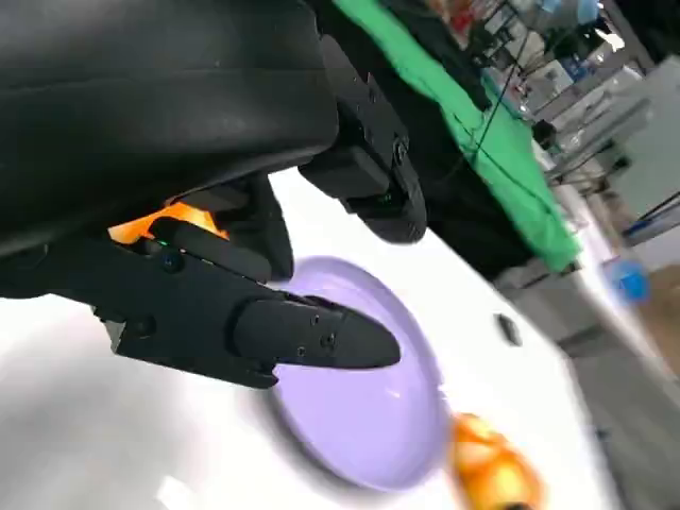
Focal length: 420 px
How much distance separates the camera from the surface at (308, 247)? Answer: ~418mm.
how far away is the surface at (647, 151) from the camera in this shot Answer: ~1105mm.
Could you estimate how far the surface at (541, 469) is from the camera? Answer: ~512mm.
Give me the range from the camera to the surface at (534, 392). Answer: ~619mm.
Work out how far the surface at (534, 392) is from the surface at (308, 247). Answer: ~433mm.
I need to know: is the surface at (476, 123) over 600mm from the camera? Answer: Yes.
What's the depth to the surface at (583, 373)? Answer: ~2474mm.
